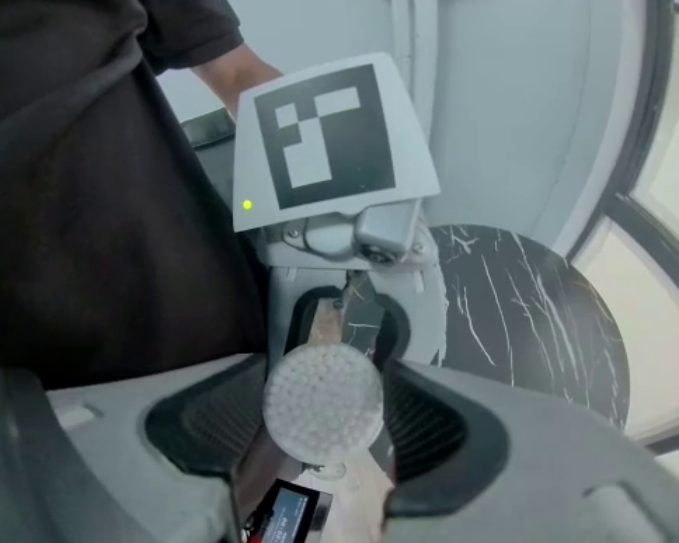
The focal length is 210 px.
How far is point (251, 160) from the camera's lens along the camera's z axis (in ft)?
0.309

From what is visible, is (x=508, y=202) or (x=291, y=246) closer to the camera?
(x=291, y=246)

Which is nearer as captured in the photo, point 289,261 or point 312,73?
point 312,73

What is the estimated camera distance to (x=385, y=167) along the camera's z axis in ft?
0.301

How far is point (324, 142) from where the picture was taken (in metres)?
0.089

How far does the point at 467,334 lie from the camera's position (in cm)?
42.4

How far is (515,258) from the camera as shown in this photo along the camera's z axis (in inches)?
21.31

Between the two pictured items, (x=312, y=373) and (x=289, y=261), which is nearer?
(x=312, y=373)

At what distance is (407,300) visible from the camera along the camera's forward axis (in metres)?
0.127

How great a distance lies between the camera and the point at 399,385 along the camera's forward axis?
0.252 feet

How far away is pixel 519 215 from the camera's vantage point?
63.6 cm

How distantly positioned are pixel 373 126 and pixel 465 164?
3.251 ft

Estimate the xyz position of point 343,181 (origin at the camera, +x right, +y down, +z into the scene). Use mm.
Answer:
(2, -42, 94)

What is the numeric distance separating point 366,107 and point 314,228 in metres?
0.067

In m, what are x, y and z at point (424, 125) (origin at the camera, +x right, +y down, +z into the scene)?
(0.379, -0.623, 0.764)

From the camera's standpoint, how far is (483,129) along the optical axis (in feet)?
2.113

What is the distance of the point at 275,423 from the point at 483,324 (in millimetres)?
497

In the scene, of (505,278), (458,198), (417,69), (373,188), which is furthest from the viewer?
(458,198)

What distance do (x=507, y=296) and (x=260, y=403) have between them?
0.597m

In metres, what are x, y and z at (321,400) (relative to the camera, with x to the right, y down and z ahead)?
(-0.008, 0.063, 0.096)

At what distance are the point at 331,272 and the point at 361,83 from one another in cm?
10.5

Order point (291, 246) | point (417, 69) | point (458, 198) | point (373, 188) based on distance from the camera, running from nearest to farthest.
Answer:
point (373, 188) < point (291, 246) < point (417, 69) < point (458, 198)

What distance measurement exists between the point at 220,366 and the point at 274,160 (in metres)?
0.095
